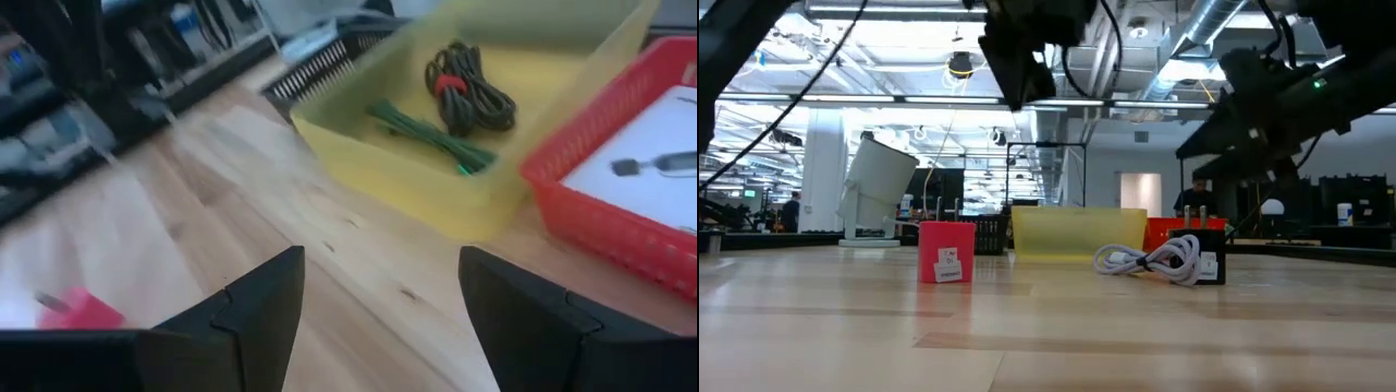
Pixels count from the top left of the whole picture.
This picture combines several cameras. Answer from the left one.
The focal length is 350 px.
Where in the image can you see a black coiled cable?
(468, 84)

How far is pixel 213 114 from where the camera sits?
0.546m

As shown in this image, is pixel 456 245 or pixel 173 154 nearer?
pixel 456 245

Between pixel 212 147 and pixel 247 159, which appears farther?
pixel 212 147

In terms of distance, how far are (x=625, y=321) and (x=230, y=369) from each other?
0.068 m

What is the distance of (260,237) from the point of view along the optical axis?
30.7cm

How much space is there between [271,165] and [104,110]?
0.324m

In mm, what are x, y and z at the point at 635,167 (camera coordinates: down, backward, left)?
(-17, -191, -155)

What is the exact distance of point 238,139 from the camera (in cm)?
45.4

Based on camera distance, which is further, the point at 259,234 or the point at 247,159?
the point at 247,159

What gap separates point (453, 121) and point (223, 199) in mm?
240

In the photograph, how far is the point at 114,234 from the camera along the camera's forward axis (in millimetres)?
391

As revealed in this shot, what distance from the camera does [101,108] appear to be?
518mm

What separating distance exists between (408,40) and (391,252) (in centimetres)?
22.9

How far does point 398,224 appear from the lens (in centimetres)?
26.6

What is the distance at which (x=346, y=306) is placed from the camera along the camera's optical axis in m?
0.232

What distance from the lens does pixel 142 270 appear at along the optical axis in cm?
32.8

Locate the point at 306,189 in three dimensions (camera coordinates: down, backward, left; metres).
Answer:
(-0.009, -0.335, 0.041)

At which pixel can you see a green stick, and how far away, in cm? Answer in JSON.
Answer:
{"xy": [430, 137], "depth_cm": 29.7}
